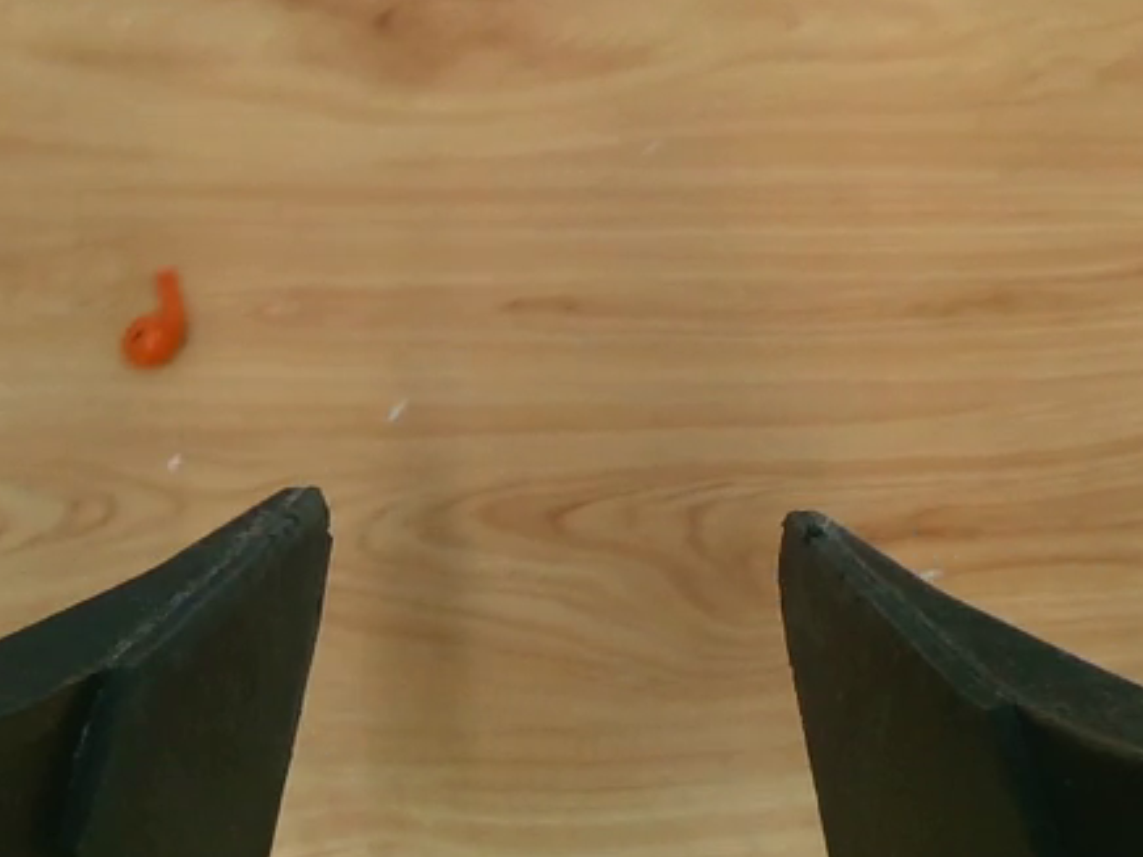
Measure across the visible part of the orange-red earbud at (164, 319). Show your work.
Actual span ≈ 2.5 cm
Edge pixels: (138, 364), (180, 292)
Apparent span = sqrt((180 - 138)^2 + (364 - 292)^2) = 83 px
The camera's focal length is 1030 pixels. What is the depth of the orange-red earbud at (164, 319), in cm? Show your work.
Distance = focal length * actual span / apparent span = 1030 * 2.5 / 83 = 31.0 cm
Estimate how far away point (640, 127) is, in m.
0.347
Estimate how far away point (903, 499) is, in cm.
31.2
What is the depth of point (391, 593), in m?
0.286
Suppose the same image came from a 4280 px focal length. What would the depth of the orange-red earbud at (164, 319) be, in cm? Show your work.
Distance = focal length * actual span / apparent span = 4280 * 2.5 / 83 = 128.9 cm
